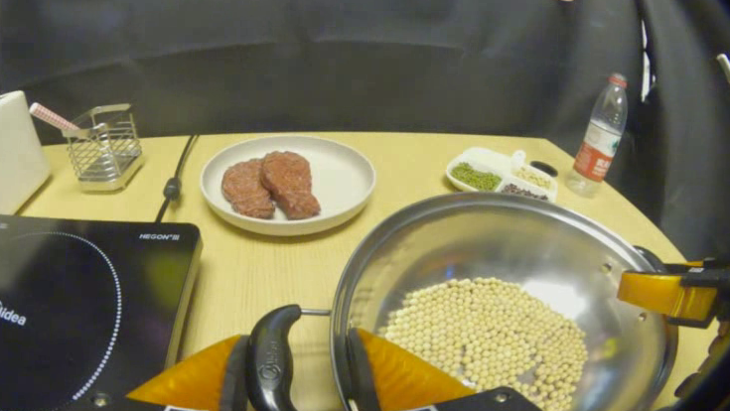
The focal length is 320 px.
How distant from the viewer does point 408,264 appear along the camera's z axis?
0.246 metres

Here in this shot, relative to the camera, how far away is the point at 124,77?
407 mm

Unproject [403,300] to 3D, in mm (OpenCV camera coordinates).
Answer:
(33, 86, 244)

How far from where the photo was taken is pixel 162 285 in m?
0.173

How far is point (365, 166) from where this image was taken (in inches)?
16.39

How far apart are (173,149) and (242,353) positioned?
47.6 centimetres

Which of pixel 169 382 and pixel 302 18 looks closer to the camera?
pixel 169 382

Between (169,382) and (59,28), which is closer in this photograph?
(169,382)

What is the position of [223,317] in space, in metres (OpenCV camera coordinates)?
(-0.110, 0.106, 0.226)

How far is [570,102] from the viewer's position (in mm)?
680

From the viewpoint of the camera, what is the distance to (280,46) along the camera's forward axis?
468 mm

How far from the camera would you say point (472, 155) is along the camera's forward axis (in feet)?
1.627

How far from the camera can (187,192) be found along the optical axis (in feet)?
1.194

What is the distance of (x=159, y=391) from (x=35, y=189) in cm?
47.5

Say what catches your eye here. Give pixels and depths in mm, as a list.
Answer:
- pot [503, 316]: 240 mm

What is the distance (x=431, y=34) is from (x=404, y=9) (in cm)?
7.5

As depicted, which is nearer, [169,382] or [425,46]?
[169,382]

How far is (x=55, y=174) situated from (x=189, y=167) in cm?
27.2
